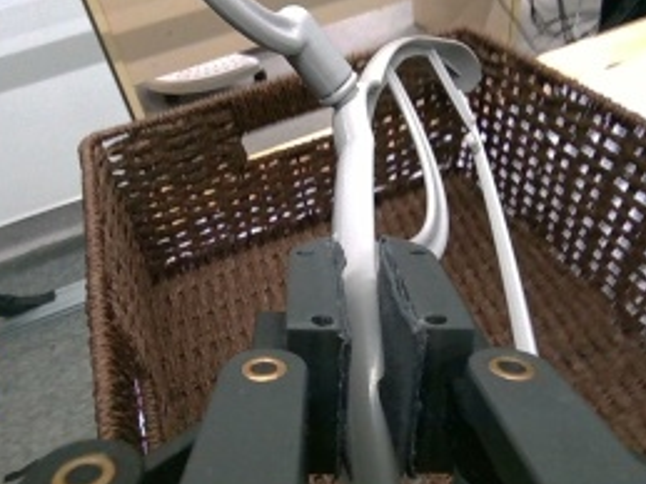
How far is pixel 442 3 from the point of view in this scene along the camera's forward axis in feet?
6.36

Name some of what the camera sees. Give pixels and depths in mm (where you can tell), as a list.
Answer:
- hanger (347, 178)
- basket (148, 203): 351 mm

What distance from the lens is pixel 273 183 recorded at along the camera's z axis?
0.38 metres

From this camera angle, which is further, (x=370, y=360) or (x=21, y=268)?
(x=21, y=268)

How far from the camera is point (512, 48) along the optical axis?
1.064ft

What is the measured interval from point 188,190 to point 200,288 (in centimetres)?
6.7

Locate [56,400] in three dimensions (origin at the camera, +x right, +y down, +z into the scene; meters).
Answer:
(-0.540, 0.321, 1.065)

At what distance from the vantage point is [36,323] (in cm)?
123.2

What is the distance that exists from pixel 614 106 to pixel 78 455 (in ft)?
0.92

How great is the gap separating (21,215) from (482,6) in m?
1.51

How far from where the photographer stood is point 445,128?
1.311ft

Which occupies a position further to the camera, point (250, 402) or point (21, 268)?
point (21, 268)

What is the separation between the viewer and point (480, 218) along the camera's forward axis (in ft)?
1.25

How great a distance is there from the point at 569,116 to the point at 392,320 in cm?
25.3

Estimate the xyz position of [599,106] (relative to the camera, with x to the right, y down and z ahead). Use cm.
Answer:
(13.8, -6.8, 27.6)

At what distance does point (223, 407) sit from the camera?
0.06m

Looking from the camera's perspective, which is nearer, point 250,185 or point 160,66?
point 250,185

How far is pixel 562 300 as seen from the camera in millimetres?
322
